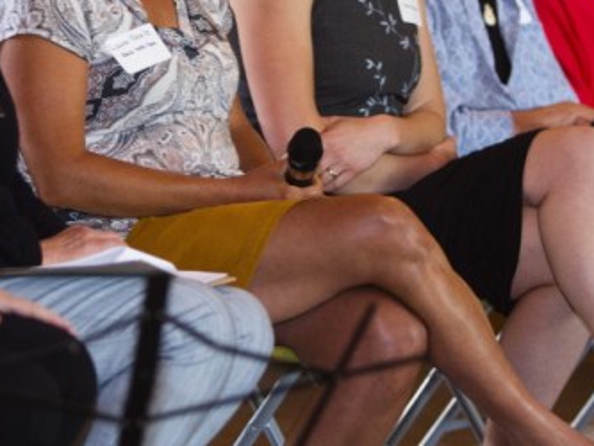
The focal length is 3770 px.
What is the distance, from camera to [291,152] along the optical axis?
5245 mm

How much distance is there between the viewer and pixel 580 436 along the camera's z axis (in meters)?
5.13

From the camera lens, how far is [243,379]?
4368 millimetres

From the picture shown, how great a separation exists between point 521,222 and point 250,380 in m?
1.38

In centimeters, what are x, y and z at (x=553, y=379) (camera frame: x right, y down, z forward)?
(41, 25, 598)

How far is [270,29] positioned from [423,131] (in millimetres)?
339

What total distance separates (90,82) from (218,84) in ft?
0.91

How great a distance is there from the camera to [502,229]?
18.9 ft

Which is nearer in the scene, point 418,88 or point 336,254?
point 336,254

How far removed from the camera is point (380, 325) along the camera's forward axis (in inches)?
190

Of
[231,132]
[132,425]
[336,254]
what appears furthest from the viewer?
[231,132]

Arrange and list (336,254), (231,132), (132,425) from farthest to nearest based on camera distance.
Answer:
(231,132) > (336,254) > (132,425)

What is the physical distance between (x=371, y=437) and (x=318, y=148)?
1.48ft

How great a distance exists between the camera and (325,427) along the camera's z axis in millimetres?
4986

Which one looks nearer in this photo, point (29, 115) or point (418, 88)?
point (29, 115)

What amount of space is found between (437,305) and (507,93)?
2.27 m

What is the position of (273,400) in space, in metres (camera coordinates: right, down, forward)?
(-0.03, 0.24, 5.19)

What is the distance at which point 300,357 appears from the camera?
5.09 m

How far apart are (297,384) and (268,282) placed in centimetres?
70

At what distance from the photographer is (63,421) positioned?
3.85m

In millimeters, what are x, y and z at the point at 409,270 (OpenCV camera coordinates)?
(143, 60, 4811)

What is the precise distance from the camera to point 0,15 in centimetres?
532

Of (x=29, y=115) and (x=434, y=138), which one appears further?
(x=434, y=138)
